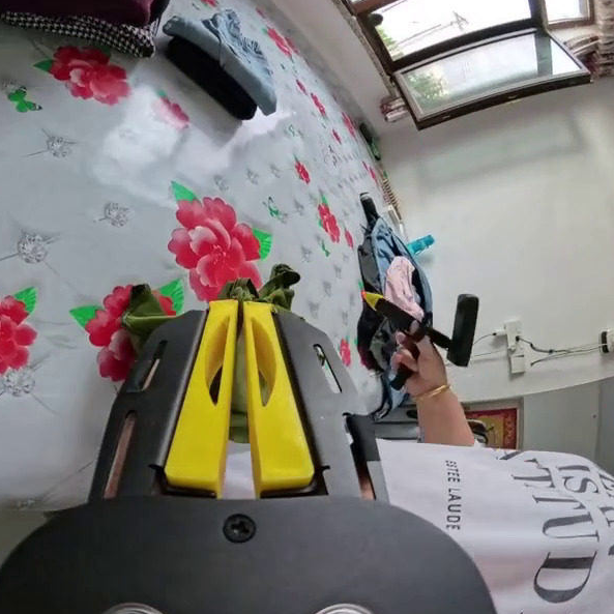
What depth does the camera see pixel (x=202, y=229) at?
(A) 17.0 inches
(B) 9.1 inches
(A)
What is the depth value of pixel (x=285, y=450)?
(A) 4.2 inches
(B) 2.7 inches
(B)
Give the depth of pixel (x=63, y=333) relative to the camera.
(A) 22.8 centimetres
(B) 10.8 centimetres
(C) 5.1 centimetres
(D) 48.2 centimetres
(A)
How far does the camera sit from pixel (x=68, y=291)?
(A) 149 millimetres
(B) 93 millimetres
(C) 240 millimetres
(C)
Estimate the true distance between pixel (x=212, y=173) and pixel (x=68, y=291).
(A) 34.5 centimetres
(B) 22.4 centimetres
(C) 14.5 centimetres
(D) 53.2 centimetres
(A)
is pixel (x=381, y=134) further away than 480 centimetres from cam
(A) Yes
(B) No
(B)
